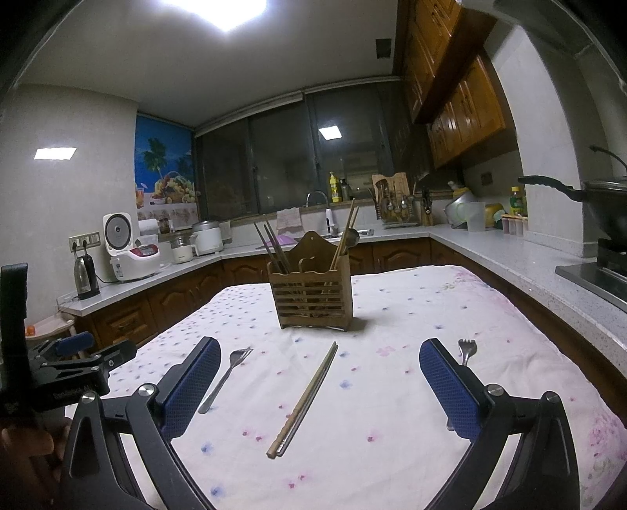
From the viewpoint of this photo, the slatted wooden utensil holder @ (314, 295) is 0.449 m away.
The depth at the steel fork @ (225, 379) is 0.321 m.
The steel fork @ (225, 379) lies at a distance from the surface at (476, 210) of about 1.337 m.
A string stretched from the surface at (236, 170) to the slatted wooden utensil holder @ (314, 295) would measure 2.298 m.
